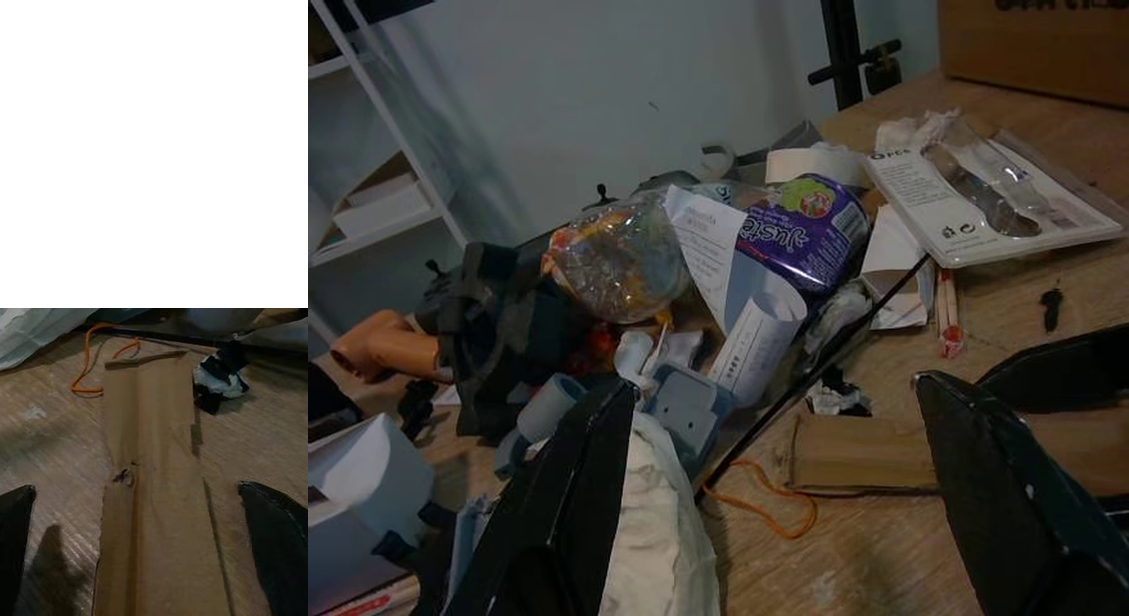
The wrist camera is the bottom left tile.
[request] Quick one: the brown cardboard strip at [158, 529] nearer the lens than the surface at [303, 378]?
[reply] yep
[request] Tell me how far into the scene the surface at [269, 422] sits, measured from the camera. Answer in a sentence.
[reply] The camera is 5.8 inches from the surface at [269, 422].
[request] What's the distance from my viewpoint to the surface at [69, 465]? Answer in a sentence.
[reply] The camera is 5.5 inches from the surface at [69, 465].
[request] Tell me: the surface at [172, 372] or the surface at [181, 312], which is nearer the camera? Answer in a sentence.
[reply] It's the surface at [172, 372].
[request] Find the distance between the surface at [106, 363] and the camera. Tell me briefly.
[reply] Looks like 6.7 inches.
